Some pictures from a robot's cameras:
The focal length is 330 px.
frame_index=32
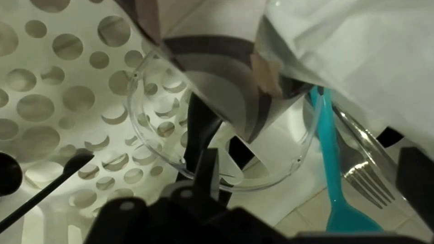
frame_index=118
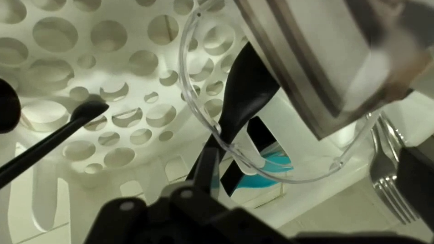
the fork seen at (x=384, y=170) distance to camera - 26 cm
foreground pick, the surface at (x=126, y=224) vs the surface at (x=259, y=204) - the surface at (x=126, y=224)
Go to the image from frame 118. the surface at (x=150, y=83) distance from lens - 25 cm
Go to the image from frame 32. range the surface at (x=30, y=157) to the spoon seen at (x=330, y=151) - 24 cm
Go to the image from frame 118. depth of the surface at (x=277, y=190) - 27 cm
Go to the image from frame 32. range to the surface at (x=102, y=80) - 26 cm
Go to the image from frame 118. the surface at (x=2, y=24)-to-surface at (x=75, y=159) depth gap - 8 cm
